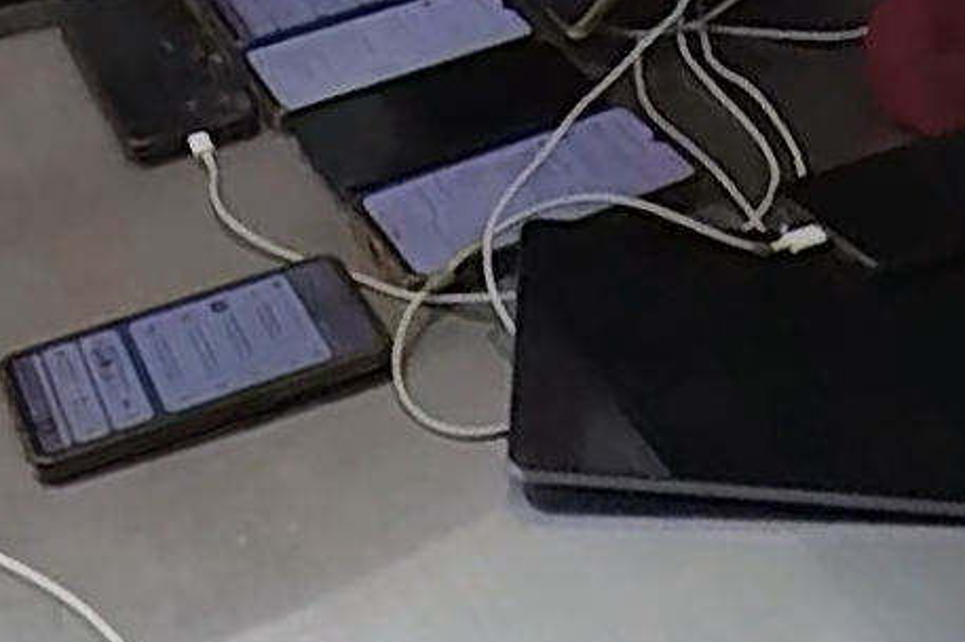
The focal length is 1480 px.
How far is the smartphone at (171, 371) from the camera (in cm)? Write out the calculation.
Edge pixels: (14, 425), (374, 311)
Real span across the view ≈ 17.6 cm
Span in the image = √((374 - 14)² + (425 - 311)²) = 378 px
Distance from the camera = focal length × real span / span in the image = 1480 × 17.6 / 378 = 68.9 cm
